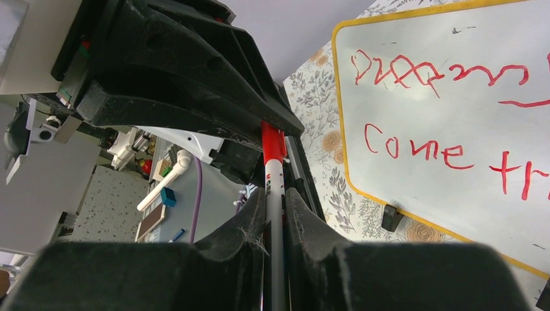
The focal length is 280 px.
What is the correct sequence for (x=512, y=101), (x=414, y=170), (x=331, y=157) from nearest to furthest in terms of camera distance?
(x=512, y=101) → (x=414, y=170) → (x=331, y=157)

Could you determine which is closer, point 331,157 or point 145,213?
point 331,157

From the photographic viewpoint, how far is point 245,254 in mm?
65

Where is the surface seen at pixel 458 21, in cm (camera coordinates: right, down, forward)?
(13.2, -10.0, 20.2)

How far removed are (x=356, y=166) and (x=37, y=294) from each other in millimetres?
350

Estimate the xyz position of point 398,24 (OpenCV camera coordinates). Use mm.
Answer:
(104, -116, 240)

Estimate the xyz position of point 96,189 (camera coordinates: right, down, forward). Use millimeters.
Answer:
(-1440, 247, 2217)

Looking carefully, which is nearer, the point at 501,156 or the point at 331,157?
the point at 501,156

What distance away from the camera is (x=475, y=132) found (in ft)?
0.73

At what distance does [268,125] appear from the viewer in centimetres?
18.2

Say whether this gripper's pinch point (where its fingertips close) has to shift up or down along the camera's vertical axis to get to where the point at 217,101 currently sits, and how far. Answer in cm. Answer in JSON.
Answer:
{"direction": "up", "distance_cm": 5.3}

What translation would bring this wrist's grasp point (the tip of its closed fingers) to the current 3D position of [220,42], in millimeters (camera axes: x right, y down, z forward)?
(-33, -87, 15)

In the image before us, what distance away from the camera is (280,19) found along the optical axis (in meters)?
0.62

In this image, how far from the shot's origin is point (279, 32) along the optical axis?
25.36 inches

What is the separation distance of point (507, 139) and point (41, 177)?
2.66 m

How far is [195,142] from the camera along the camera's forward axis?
1.337 ft

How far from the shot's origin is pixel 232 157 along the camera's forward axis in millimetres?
420

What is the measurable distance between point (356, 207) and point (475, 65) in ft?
0.77

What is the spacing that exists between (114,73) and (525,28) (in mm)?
238

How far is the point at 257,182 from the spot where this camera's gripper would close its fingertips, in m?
0.34

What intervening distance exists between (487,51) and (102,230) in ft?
8.07

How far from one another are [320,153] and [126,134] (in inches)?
44.34

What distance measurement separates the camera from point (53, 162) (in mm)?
2142

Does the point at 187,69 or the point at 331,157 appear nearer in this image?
the point at 187,69

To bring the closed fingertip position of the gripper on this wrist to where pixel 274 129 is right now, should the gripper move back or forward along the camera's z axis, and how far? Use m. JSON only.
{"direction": "forward", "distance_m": 0.032}

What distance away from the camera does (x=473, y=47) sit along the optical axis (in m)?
0.20

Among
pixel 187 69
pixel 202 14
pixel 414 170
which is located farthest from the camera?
pixel 414 170
